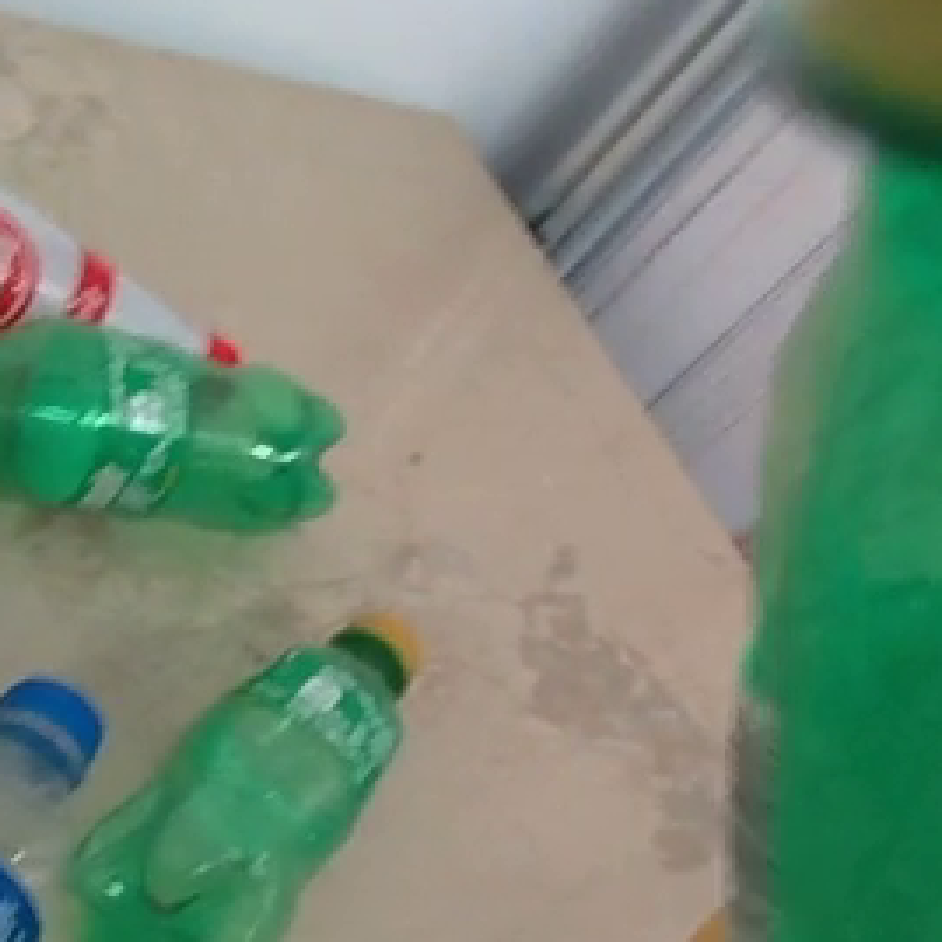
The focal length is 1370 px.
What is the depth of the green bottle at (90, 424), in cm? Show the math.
Physical size ≈ 5.8 cm
Opposite edges: (74, 504), (111, 330)
Size in the image = sqrt((111 - 74)^2 + (504 - 330)^2) = 178 px
Distance = focal length * physical size / size in the image = 1370 * 5.8 / 178 = 44.6 cm
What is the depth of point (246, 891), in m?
0.368
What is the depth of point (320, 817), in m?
0.397
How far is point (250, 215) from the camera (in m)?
0.642
